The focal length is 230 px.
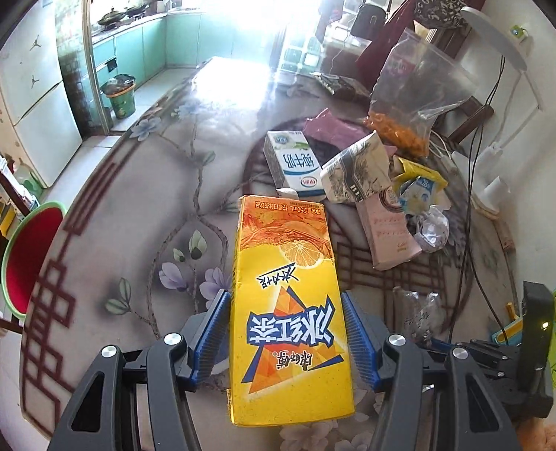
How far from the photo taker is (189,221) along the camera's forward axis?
24.7 cm

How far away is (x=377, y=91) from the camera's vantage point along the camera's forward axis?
1.300ft

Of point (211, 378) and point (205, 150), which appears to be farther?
point (205, 150)

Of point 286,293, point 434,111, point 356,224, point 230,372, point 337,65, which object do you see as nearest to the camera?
point 230,372

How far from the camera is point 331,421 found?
15.9 cm

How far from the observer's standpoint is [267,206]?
0.476 ft

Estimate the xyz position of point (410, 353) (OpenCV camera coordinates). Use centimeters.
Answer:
(4.7, 4.5, 6.2)

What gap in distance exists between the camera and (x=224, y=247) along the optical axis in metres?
0.24

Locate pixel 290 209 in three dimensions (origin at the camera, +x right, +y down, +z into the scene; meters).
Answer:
(0.008, -0.010, 0.147)

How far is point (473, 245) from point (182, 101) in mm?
649

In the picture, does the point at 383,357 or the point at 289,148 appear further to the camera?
the point at 289,148

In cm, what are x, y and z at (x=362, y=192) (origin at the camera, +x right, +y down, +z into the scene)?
(10.1, -4.0, 25.8)

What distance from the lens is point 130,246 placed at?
0.22 metres

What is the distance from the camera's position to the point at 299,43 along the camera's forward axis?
83.5cm

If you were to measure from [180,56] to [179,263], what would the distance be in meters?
2.89

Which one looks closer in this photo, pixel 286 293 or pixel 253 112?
pixel 286 293

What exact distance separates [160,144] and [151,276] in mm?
210

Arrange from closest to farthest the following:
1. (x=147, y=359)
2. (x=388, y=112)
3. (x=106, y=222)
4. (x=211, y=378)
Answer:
1. (x=147, y=359)
2. (x=211, y=378)
3. (x=106, y=222)
4. (x=388, y=112)

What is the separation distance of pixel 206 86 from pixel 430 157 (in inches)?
21.91

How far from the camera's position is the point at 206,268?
0.735ft

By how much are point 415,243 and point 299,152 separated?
0.19m

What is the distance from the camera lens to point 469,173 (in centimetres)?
45.3

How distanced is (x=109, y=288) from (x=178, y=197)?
5.37 inches
